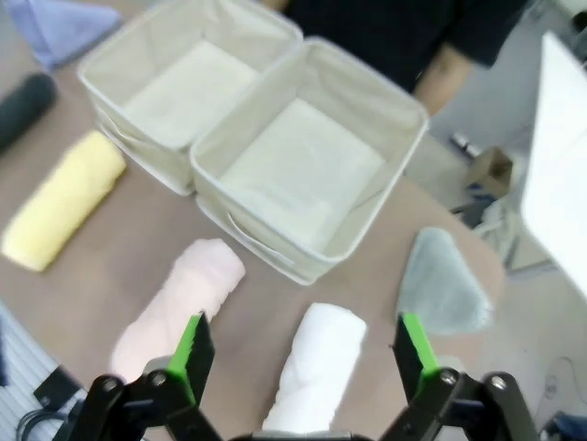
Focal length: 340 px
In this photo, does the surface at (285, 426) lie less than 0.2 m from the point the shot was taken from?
No.
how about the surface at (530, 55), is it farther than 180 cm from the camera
Yes.
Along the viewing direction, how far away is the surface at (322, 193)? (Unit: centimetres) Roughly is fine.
Around 54 cm.
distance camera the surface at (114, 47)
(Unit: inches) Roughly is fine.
Around 16 in.
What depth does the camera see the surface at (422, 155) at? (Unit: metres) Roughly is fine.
Around 1.78 m.
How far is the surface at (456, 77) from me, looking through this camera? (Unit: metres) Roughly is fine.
Around 0.56 m.
